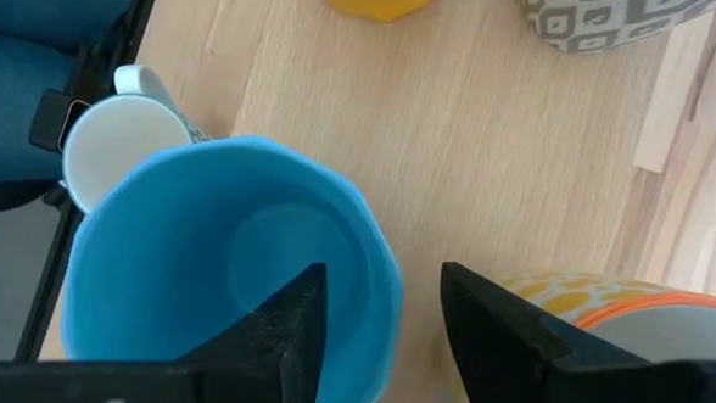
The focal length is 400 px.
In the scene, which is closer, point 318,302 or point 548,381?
point 548,381

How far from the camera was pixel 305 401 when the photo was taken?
2.97 inches

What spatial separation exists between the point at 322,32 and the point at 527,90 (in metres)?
0.104

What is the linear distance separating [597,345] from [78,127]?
27.4 centimetres

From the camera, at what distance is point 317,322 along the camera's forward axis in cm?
8.4

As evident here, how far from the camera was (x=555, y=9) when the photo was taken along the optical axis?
0.515 ft

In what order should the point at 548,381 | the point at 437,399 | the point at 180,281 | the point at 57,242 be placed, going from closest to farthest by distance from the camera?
the point at 548,381 < the point at 180,281 < the point at 437,399 < the point at 57,242

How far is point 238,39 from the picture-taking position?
1.116 feet

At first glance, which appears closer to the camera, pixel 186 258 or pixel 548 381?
pixel 548 381

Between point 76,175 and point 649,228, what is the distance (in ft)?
1.417

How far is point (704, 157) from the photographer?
34.1 cm

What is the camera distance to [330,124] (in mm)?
191

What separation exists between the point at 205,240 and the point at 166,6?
0.295m

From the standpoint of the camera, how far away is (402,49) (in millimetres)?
193

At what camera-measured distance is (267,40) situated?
0.637 ft

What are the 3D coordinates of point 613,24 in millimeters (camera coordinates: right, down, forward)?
(94, -65, 147)

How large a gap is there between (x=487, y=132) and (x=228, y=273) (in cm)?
13.5

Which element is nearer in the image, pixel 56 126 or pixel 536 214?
pixel 536 214

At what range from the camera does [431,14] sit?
0.194 m

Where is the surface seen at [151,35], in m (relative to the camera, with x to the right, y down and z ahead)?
(-0.179, -0.144, 0.339)

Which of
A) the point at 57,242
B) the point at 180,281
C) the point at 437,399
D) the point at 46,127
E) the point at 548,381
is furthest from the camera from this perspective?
the point at 57,242

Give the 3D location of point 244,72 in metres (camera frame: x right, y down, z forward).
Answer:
(-0.098, -0.111, 0.339)

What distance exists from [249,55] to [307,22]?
0.542ft
